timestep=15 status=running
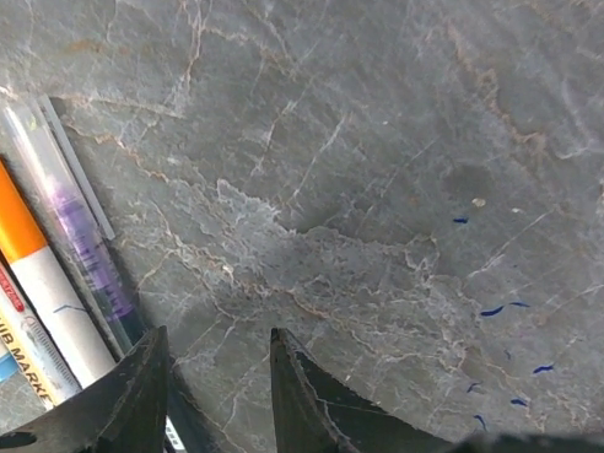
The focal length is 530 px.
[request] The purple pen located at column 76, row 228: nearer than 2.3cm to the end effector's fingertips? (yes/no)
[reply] No.
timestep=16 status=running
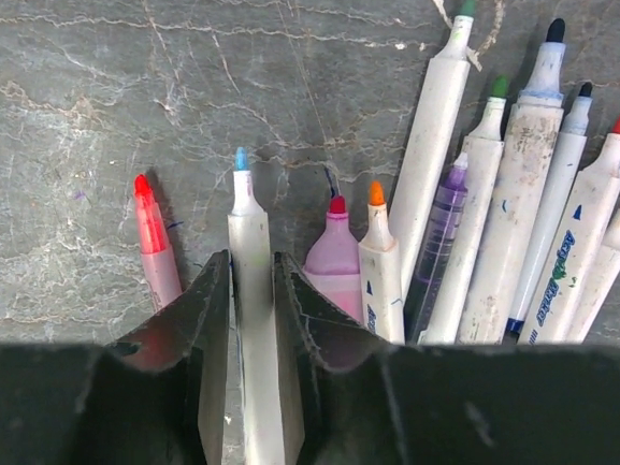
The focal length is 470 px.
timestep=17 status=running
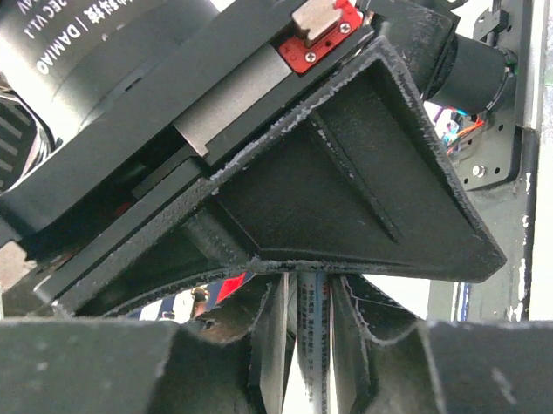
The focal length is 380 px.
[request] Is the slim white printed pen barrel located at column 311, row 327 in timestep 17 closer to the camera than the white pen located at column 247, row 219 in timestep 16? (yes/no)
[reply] Yes.
